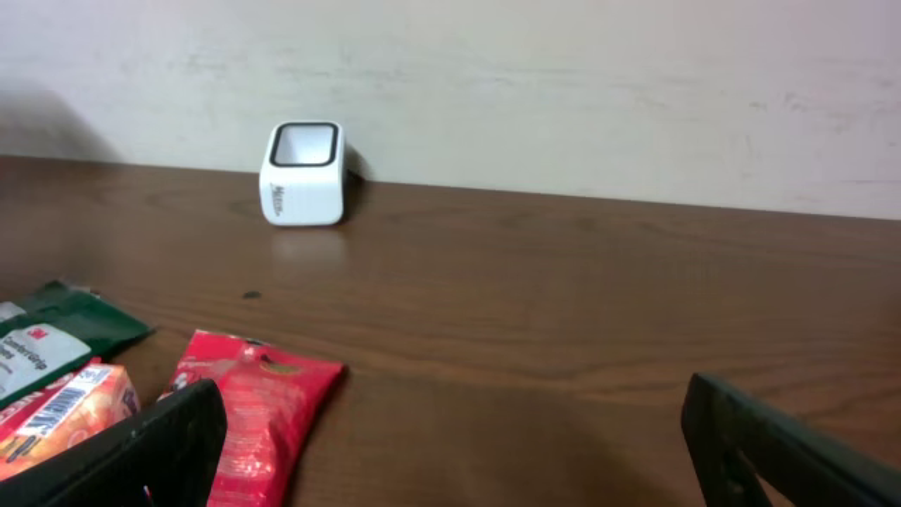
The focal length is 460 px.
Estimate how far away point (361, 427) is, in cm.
28.4
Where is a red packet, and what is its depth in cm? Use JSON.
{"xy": [273, 382], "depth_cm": 27.1}
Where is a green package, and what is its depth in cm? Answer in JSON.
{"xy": [64, 328], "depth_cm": 33.2}
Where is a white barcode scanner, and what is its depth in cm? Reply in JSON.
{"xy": [301, 173], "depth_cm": 47.8}
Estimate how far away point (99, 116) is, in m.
0.63
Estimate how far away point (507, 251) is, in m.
0.47
